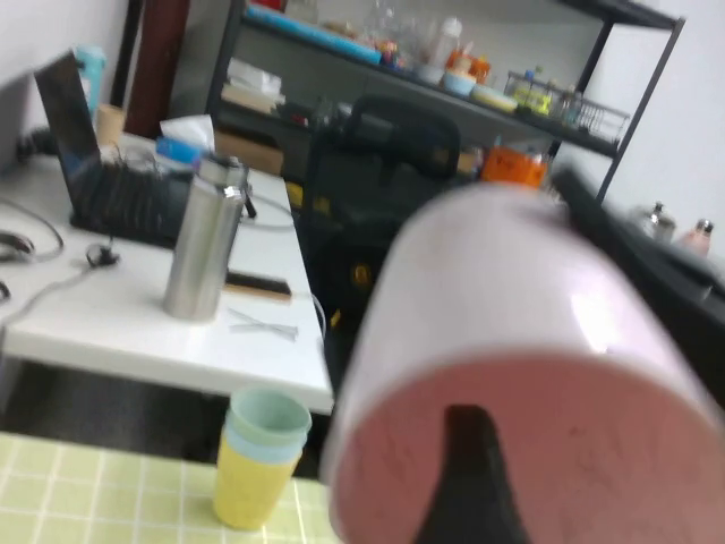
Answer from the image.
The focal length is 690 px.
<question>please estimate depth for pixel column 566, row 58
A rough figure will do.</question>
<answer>about 171 centimetres</answer>
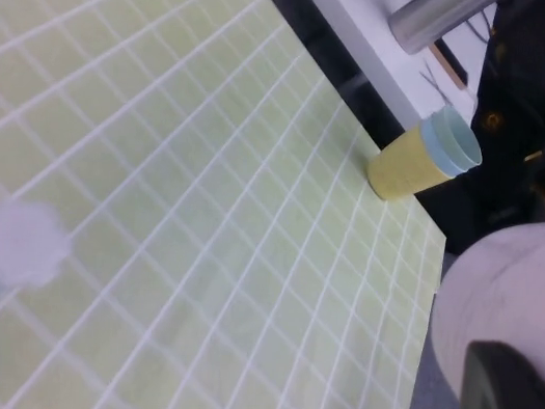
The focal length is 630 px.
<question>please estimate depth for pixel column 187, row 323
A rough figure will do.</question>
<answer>about 50 centimetres</answer>
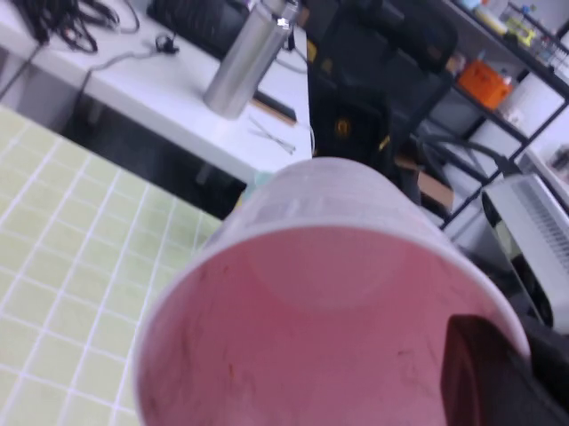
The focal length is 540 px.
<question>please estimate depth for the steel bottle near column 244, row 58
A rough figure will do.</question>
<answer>about 94 centimetres</answer>
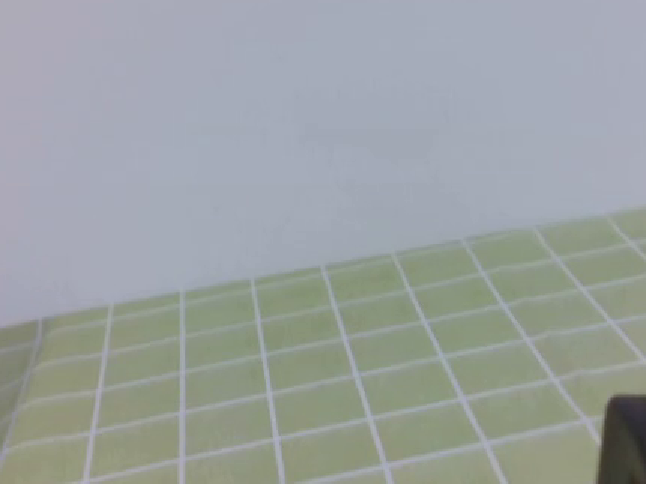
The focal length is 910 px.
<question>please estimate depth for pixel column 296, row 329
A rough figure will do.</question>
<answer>about 51 centimetres</answer>
